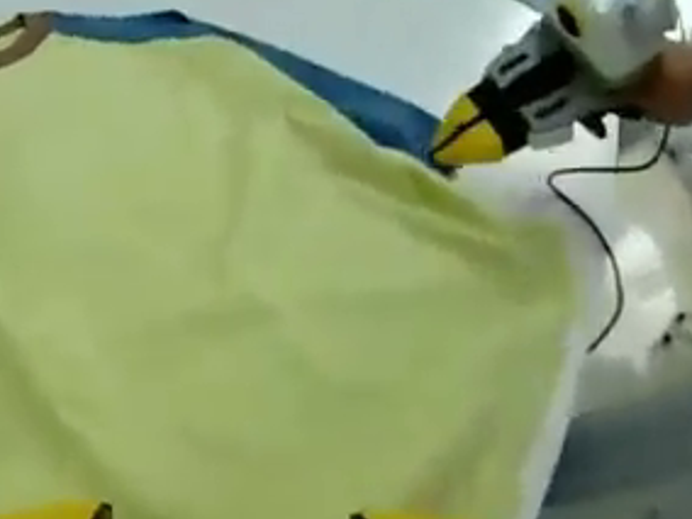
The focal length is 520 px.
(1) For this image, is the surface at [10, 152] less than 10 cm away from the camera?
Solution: No
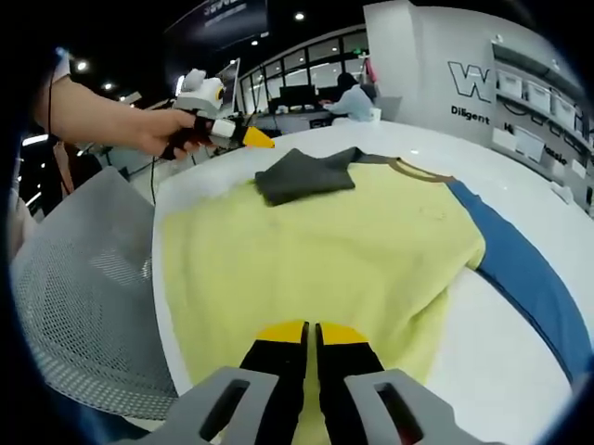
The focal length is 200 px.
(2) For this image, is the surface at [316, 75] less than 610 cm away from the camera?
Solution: Yes
